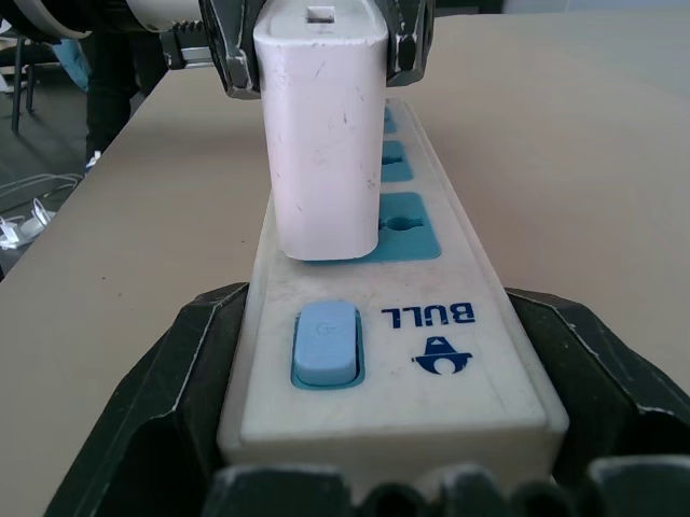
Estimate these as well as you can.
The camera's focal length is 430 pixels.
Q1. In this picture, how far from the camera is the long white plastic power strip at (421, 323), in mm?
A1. 79 mm or so.

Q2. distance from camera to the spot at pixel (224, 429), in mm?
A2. 65 mm from the camera.

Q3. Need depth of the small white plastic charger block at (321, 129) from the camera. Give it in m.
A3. The depth is 0.074 m.

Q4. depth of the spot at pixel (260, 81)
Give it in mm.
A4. The camera is 72 mm from the spot at pixel (260, 81).

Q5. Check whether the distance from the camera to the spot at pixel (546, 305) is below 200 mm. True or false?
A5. True.

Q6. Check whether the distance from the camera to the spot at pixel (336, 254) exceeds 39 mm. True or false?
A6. True.

